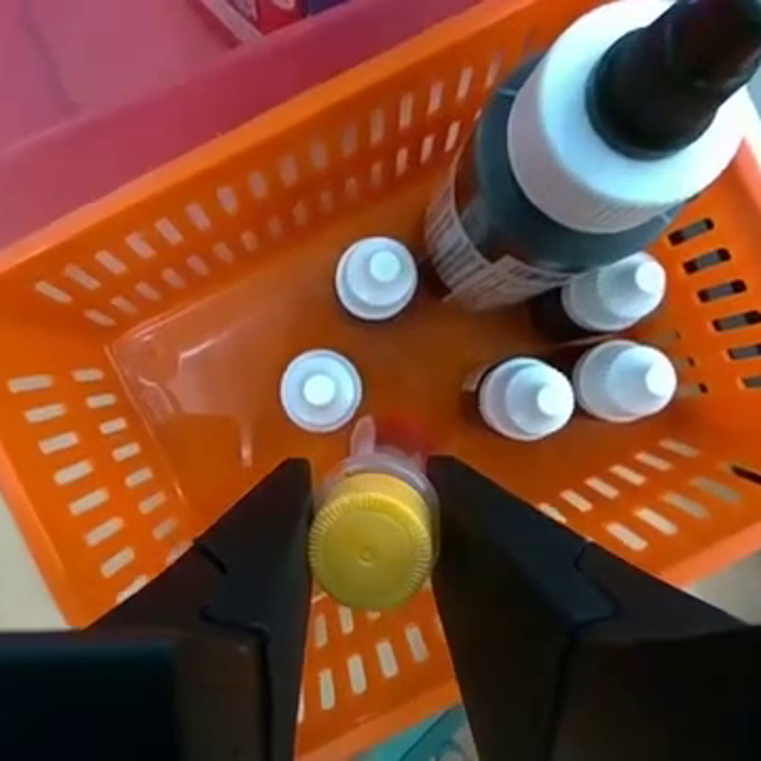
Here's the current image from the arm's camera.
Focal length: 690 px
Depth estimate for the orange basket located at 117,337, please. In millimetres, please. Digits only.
182
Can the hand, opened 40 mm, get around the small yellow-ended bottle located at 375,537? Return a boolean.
true
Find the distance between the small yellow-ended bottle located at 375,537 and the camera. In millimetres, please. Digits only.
86
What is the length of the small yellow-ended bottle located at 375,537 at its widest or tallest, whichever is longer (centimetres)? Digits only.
2.2
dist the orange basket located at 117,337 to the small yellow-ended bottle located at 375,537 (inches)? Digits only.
4.6
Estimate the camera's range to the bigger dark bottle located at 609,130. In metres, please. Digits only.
0.085
